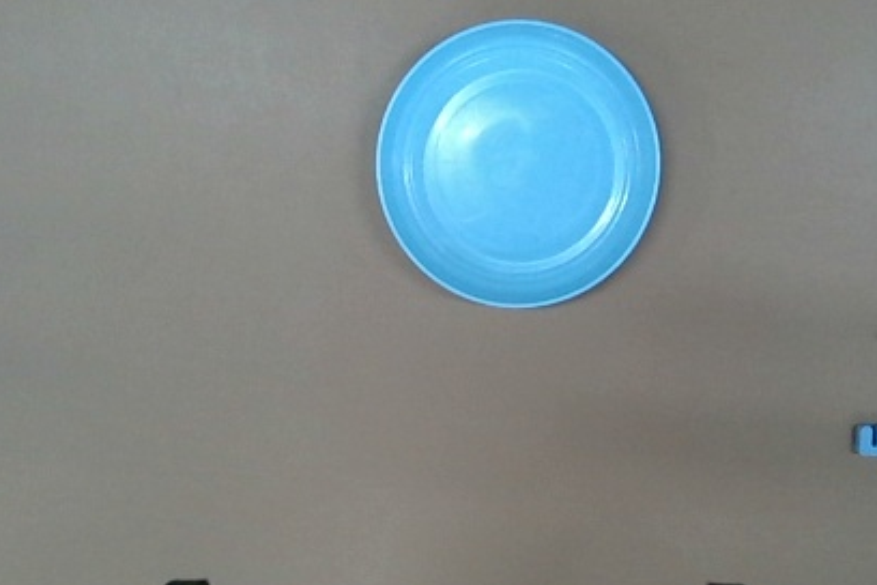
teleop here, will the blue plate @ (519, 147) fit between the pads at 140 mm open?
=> No.
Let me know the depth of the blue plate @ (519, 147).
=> About 599 mm.
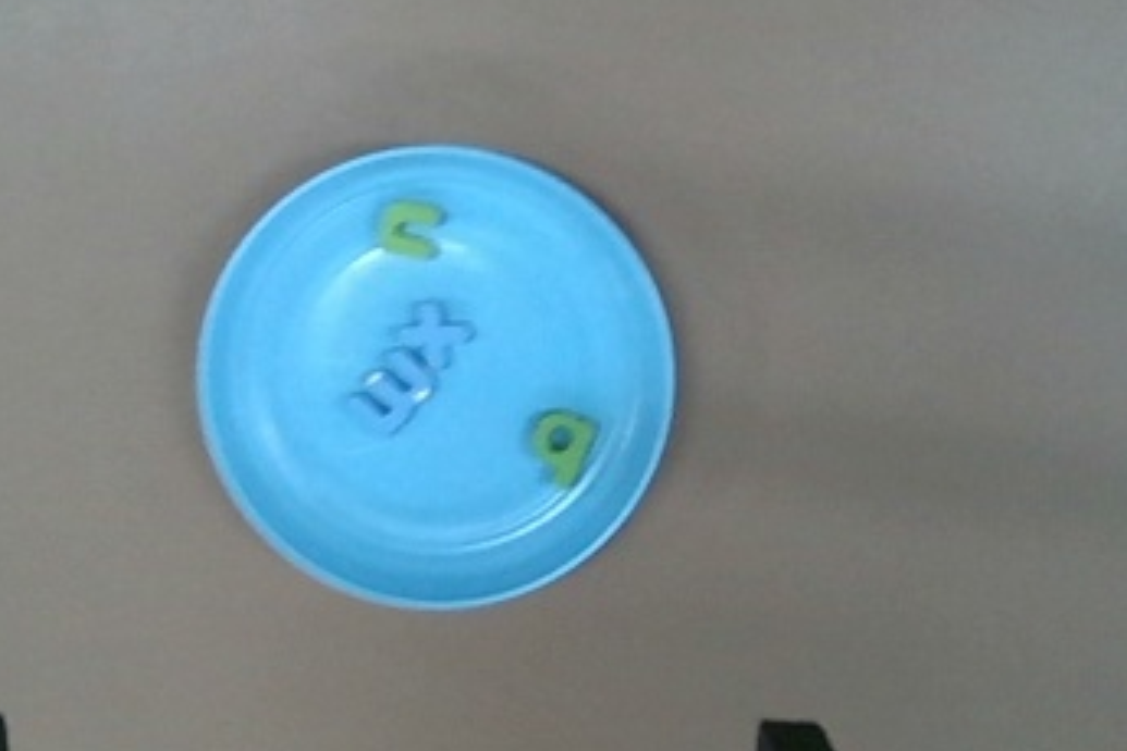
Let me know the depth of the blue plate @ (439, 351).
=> About 546 mm.
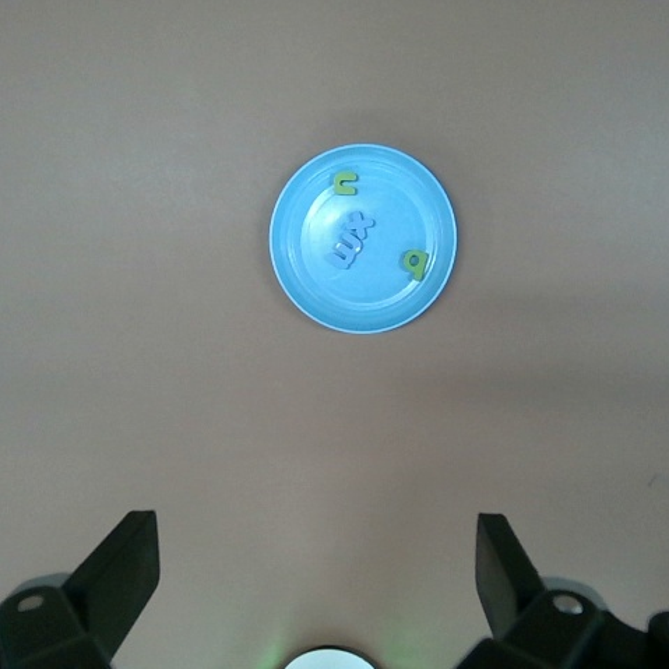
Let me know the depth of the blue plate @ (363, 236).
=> About 592 mm.
